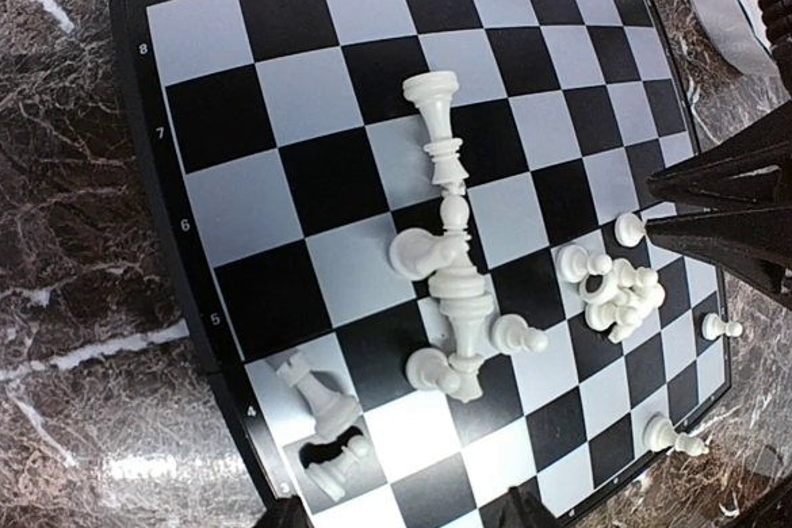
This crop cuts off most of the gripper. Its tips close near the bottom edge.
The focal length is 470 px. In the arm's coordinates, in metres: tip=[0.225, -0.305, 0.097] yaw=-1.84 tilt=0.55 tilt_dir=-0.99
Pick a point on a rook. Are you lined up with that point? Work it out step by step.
Rook: pixel (313, 398)
Going straight down, the gripper lands at: (343, 441)
Error right in the image ≈ -0.007 m
Error up in the image ≈ 0.014 m
Image right, in the arm's axes = (cos(yaw), sin(yaw)) = (cos(-1.84), sin(-1.84)) = (-0.266, -0.964)
Image up, in the arm's axes = (-sin(yaw), cos(yaw)) = (0.964, -0.266)
Move = error right × image right + error up × image up = -0.007 × (-0.266, -0.964) + 0.014 × (0.964, -0.266) = (0.015, 0.003) m
New position = tip + move = (0.225, -0.305) + (0.015, 0.003) = (0.240, -0.302) m
Distance to move = √(0.015² + 0.003²) = 0.015 m
Lined up (within 0.02 m)? 0.015 < 0.02, so yes
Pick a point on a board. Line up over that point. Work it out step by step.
Board: pixel (298, 175)
Going straight down, the gripper lands at: (343, 441)
Error right in the image ≈ -0.009 m
Error up in the image ≈ 0.086 m
Image right, in the arm's axes = (cos(yaw), sin(yaw)) = (cos(-1.84), sin(-1.84)) = (-0.266, -0.964)
Image up, in the arm's axes = (-sin(yaw), cos(yaw)) = (0.964, -0.266)
Move = error right × image right + error up × image up = -0.009 × (-0.266, -0.964) + 0.086 × (0.964, -0.266) = (0.085, -0.014) m
New position = tip + move = (0.225, -0.305) + (0.085, -0.014) = (0.310, -0.319) m
Distance to move = √(0.085² + (-0.014)²) = 0.086 m
Lined up to begin with (within 0.02 m)? 0.086 ≥ 0.02, so no
